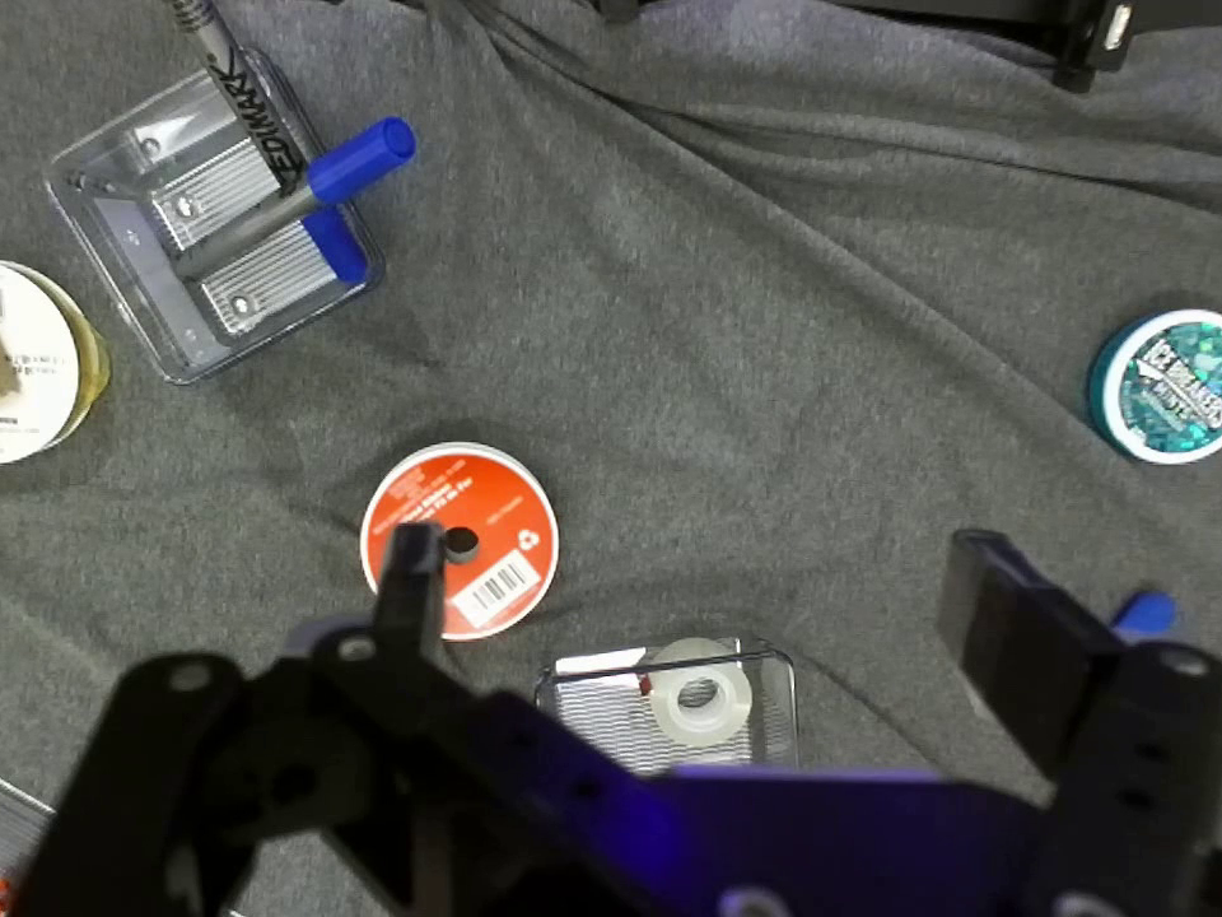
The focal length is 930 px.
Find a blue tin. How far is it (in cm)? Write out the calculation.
Pixel: (1179, 385)
Endpoints: (1171, 311), (1179, 464)
Size in pixels = √((1179 - 1171)² + (464 - 311)²) = 153 px
Actual size ≈ 7.9 cm
Distance = focal length × actual size / size in pixels = 930 × 7.9 / 153 = 48.0 cm
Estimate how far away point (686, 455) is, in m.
0.502
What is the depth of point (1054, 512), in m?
0.512
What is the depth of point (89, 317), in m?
0.475
